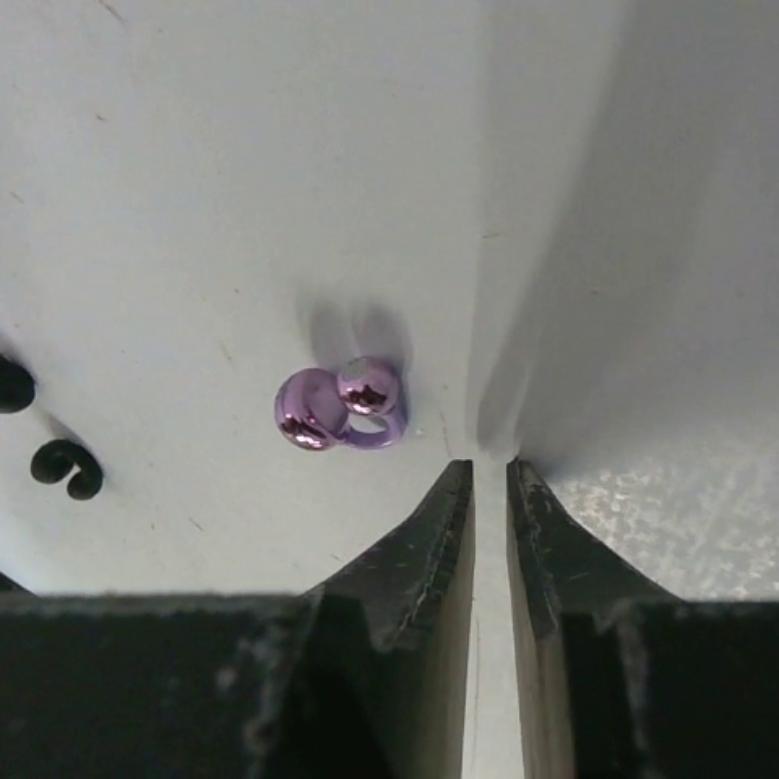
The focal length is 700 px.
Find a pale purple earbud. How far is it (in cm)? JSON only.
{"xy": [322, 396], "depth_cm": 15.0}
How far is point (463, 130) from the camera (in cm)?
10.8
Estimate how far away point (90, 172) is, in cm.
16.2
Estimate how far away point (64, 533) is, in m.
0.354
